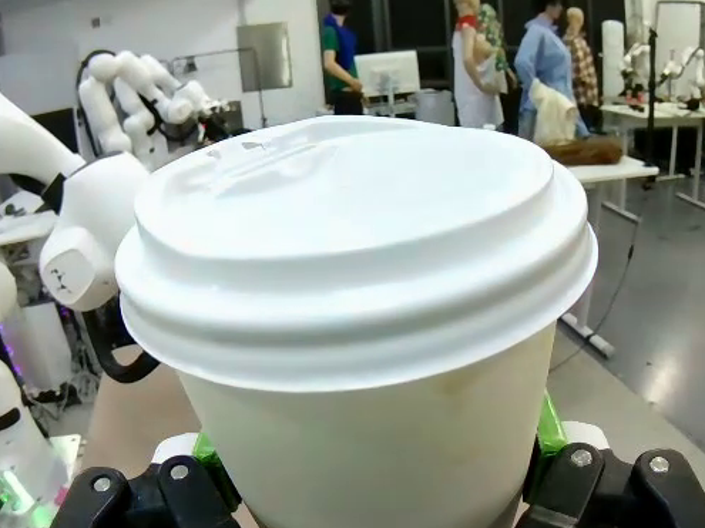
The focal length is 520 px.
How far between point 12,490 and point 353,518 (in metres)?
0.86

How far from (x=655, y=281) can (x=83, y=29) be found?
19.140ft

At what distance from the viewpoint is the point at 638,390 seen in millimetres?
1894

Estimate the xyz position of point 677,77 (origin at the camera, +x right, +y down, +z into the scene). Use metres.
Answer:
(3.388, -1.921, 4.413)

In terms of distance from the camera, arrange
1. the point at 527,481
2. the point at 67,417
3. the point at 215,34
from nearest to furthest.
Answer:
the point at 527,481, the point at 67,417, the point at 215,34

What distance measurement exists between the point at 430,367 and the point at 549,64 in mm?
2922

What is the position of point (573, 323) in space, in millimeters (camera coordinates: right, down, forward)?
(1060, 291, 2334)

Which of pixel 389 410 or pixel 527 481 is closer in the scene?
pixel 389 410

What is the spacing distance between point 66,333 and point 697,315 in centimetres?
321.1

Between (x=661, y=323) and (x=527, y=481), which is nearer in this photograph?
(x=527, y=481)

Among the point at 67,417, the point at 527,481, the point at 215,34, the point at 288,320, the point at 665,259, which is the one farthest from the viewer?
the point at 215,34

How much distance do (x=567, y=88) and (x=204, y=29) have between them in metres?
4.12

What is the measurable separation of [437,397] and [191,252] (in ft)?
0.13

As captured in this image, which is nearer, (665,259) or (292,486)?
(292,486)

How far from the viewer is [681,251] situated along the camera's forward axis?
3.05 metres

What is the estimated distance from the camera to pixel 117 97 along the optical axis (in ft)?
6.48

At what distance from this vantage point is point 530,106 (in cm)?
265.0

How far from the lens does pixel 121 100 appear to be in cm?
198.2

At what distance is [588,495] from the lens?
8.2 cm

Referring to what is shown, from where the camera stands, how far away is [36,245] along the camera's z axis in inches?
80.48

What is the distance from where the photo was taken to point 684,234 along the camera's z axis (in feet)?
10.86

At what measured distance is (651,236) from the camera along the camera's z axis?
3311 mm

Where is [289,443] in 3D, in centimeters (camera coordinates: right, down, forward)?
(-0.9, 2.7, 7.4)
